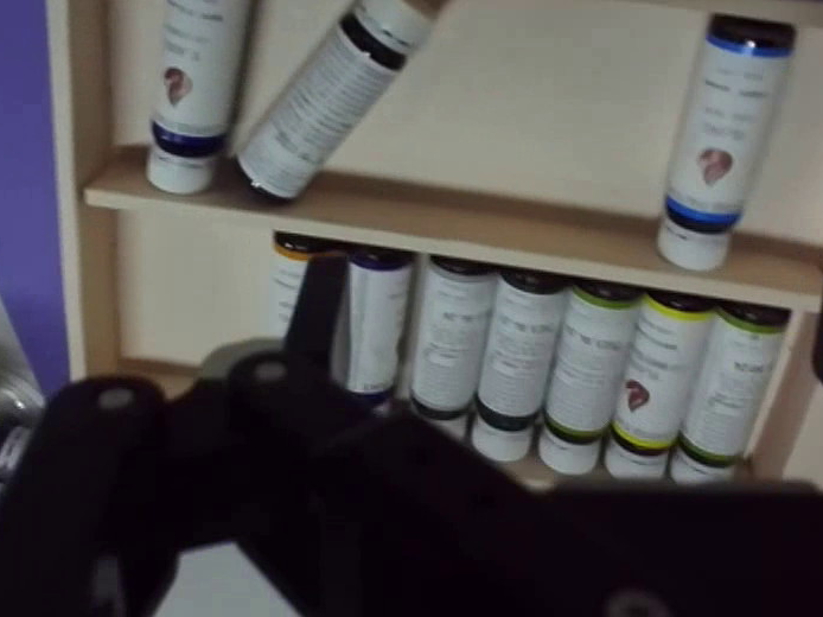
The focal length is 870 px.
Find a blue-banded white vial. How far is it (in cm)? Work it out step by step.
Pixel: (197, 75)
Edge pixels: (162, 66), (238, 77)
Size in the image = √((238 − 162)² + (77 − 66)²) = 77 px
Real size ≈ 2.2 cm
Distance from the camera = focal length × real size ÷ size in the image = 870 × 2.2 ÷ 77 = 24.9 cm
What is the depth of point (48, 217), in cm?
31.7
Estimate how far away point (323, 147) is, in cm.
26.9
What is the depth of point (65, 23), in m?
0.254
